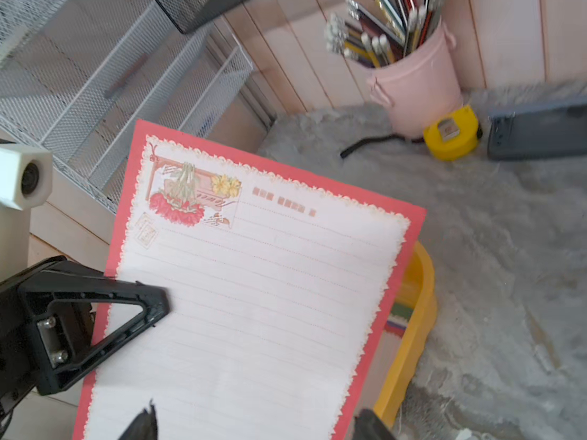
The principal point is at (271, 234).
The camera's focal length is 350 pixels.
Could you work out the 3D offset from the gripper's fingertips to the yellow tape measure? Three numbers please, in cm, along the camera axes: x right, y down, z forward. (23.2, -15.7, 32.7)
